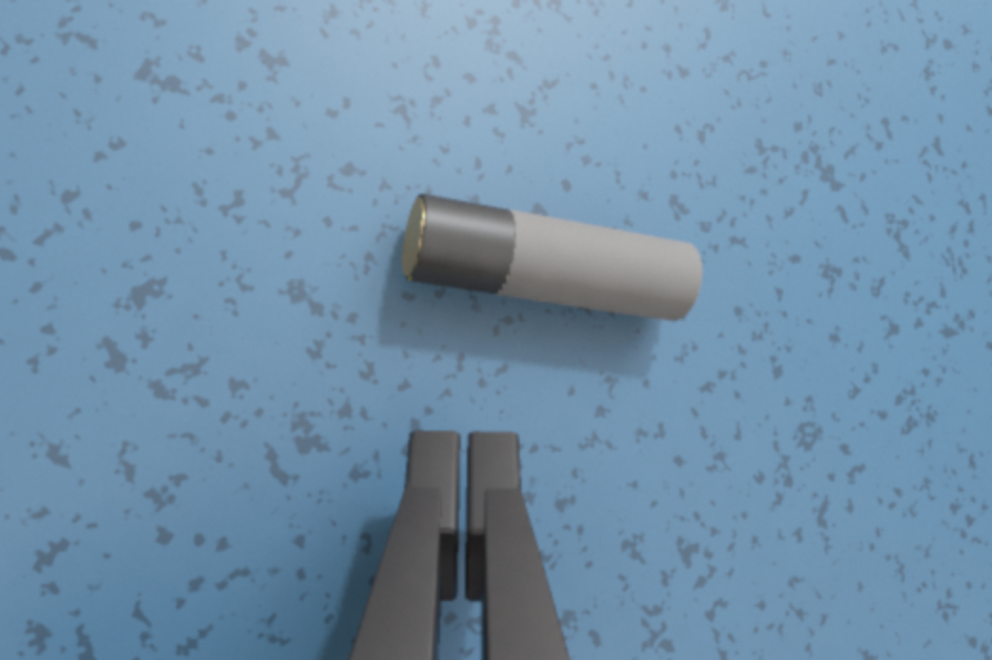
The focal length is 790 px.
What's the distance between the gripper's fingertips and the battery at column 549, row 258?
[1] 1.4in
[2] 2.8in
[1]

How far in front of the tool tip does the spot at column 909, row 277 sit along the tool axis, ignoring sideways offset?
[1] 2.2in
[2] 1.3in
[1]

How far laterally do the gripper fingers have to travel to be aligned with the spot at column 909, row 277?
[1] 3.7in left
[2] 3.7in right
[2]

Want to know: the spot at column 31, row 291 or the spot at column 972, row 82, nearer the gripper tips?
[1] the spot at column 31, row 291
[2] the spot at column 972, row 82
[1]

